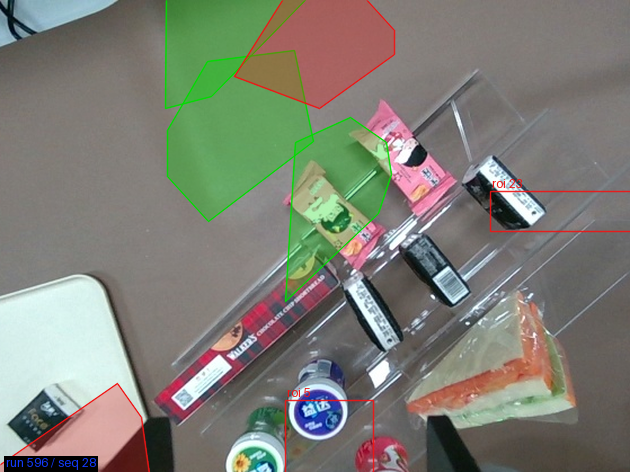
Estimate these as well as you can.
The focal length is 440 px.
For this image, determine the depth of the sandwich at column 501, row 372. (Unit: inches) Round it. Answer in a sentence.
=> From the viewpoint of this photo, the sandwich at column 501, row 372 is 13in away.
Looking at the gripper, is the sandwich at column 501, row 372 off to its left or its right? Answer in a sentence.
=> To line up with the sandwich at column 501, row 372, the gripper must shift right.
